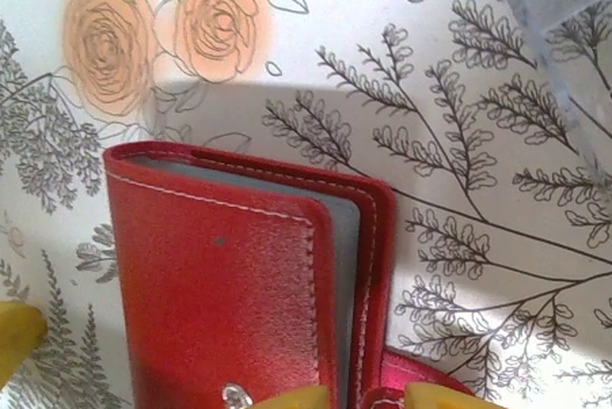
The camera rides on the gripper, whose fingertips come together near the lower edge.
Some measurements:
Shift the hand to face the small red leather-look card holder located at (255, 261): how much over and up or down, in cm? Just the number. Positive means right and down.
(-2.2, -1.7)
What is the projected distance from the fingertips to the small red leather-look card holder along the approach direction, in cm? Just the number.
2.1
